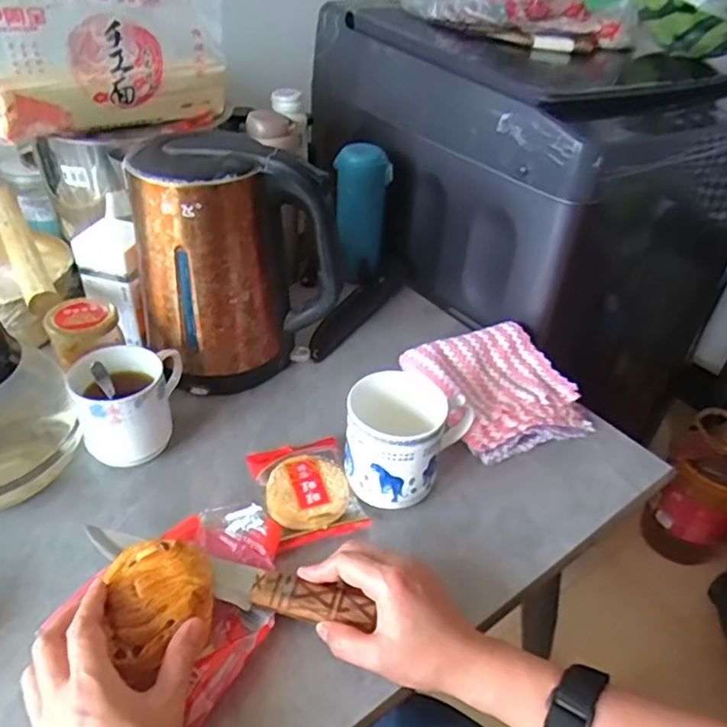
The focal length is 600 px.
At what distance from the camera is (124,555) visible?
0.44 meters

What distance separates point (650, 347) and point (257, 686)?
1317 mm

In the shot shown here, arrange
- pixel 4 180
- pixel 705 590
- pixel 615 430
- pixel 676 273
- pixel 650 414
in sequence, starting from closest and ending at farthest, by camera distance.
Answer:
pixel 615 430
pixel 4 180
pixel 705 590
pixel 676 273
pixel 650 414

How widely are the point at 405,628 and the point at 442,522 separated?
0.496 feet

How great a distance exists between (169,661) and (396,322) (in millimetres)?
499

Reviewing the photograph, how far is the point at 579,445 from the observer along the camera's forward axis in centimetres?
62.4

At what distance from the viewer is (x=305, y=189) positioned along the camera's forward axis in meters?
0.55

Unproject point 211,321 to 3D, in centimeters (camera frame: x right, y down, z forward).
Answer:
(-14.9, -4.1, 58.8)

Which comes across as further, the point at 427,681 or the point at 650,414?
the point at 650,414

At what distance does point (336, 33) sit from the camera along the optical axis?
0.81 meters

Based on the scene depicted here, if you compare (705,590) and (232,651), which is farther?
(705,590)

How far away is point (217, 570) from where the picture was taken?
46.3cm

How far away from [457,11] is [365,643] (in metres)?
0.71

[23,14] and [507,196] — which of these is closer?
[23,14]

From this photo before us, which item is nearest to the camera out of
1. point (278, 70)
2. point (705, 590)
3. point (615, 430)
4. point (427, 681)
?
point (427, 681)

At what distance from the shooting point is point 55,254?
2.257ft

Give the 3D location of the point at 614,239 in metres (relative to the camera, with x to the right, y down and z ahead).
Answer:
(0.542, -0.268, 1.294)

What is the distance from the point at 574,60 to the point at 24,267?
26.31 inches

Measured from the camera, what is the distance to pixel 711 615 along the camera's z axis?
3.705 ft

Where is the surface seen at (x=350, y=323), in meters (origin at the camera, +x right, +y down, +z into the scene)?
(-0.016, -0.050, 0.748)

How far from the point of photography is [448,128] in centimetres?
83.3

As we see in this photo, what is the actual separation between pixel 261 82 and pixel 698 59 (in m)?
0.68

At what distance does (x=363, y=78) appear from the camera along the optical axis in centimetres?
84.3
